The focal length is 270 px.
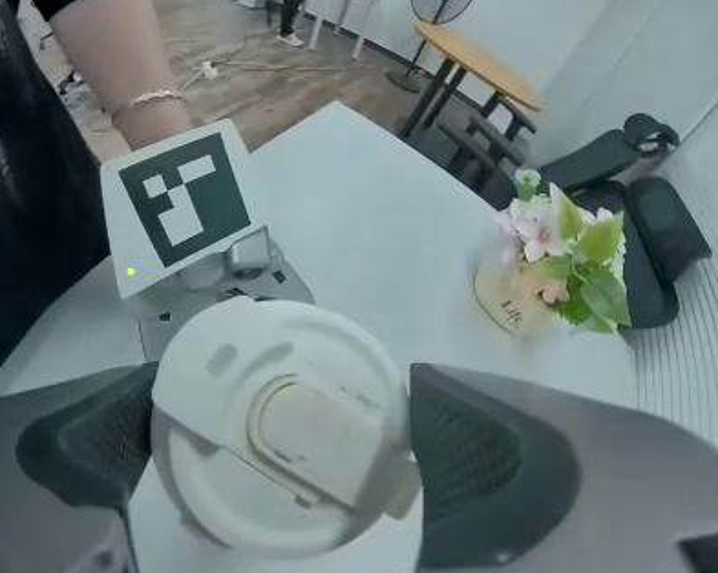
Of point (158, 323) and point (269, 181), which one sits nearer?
point (158, 323)

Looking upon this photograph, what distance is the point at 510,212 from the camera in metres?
0.361

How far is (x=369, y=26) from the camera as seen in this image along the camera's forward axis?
2540 millimetres

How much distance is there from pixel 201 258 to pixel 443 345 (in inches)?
12.56

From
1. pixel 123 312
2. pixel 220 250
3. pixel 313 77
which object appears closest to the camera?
pixel 220 250

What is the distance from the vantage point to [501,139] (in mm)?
859

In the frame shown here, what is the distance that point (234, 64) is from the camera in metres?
1.613

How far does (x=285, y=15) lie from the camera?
6.025ft

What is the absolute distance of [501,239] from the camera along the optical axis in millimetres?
384

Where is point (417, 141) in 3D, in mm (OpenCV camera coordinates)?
(515, -1125, 2061)

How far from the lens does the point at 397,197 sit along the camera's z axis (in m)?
0.451

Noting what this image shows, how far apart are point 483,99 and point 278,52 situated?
7.744ft

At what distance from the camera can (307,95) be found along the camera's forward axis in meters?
1.769

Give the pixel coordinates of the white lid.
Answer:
(284, 424)

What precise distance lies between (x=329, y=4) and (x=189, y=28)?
1.826 m

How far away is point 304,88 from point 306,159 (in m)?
1.951

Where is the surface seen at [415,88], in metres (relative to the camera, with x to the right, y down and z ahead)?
(0.715, -2.033, 2.533)

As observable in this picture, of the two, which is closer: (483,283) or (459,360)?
(459,360)
